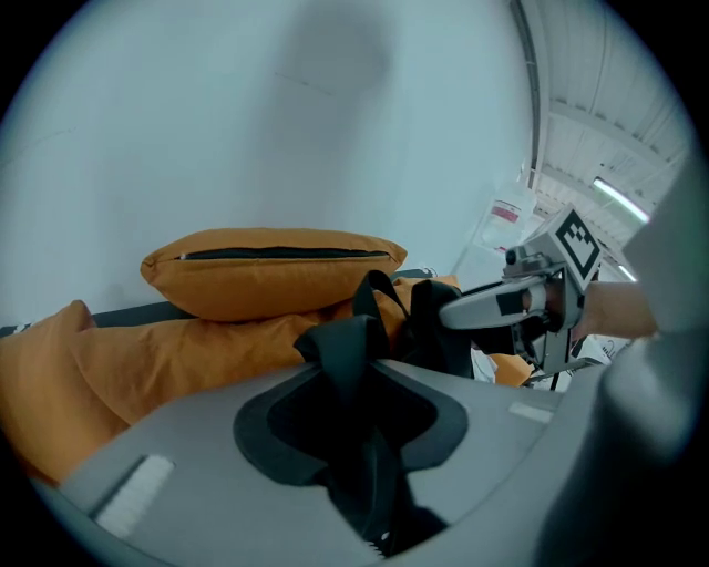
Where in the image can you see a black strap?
[346,346]

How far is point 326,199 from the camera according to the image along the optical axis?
30.6cm

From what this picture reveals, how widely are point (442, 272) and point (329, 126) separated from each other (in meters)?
1.010

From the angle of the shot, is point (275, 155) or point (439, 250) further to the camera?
point (439, 250)

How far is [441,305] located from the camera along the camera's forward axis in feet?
0.485

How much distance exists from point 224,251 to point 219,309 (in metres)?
0.062

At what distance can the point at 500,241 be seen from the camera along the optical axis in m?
0.877

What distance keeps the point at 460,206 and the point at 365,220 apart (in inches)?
23.79

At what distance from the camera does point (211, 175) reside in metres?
0.168

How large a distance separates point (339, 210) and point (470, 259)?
109.8cm

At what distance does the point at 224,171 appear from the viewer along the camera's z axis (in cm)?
17.7

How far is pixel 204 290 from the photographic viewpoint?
0.417 feet

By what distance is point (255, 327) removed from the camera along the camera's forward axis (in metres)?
0.185

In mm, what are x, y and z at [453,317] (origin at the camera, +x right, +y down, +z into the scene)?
(90, 33, 134)

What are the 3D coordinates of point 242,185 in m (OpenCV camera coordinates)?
(-0.166, -0.143, 0.204)

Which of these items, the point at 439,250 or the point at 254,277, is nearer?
the point at 254,277

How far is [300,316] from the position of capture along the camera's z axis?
232mm
